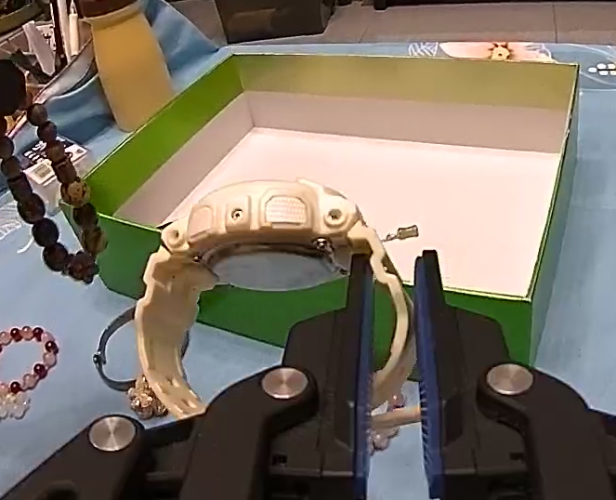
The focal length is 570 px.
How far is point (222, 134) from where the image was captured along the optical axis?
1.490 ft

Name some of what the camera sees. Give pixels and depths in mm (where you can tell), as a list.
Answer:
- metal bangle [118, 347]
- pink bead bracelet [20, 351]
- cream watch [257, 240]: 123 mm
- green box [555, 189]: 242 mm

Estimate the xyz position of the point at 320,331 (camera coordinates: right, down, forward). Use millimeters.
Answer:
(2, 14, 100)

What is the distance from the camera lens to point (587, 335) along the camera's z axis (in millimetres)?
265

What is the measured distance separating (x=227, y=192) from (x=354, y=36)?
1746mm

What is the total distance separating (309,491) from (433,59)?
1.128 feet

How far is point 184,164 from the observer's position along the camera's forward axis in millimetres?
422

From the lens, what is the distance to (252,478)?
0.223 ft

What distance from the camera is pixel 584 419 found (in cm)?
7.2

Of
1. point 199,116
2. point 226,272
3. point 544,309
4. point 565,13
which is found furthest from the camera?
point 565,13

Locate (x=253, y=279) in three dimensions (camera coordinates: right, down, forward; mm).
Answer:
(-13, 7, 136)

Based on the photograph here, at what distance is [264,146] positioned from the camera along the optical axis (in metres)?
0.464

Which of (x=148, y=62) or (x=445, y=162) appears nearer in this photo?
(x=445, y=162)

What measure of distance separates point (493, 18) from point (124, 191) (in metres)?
1.612

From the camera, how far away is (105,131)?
55.6 cm

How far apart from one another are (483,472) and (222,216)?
7.7 cm

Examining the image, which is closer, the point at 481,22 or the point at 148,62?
the point at 148,62

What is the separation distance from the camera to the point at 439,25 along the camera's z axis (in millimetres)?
1669
